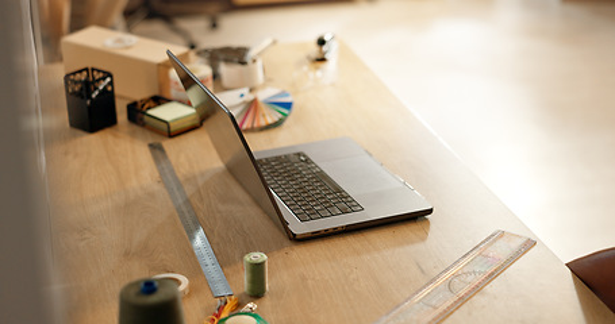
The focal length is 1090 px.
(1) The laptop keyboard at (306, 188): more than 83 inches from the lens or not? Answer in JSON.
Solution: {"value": false}
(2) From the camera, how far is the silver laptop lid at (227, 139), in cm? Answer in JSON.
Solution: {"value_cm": 128.7}
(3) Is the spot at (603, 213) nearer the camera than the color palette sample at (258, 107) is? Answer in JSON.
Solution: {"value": false}
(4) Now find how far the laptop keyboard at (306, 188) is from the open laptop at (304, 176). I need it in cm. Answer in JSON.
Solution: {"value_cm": 3.7}
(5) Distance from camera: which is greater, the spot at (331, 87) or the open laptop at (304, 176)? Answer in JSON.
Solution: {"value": "spot at (331, 87)"}
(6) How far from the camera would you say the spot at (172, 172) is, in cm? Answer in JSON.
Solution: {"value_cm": 138.3}
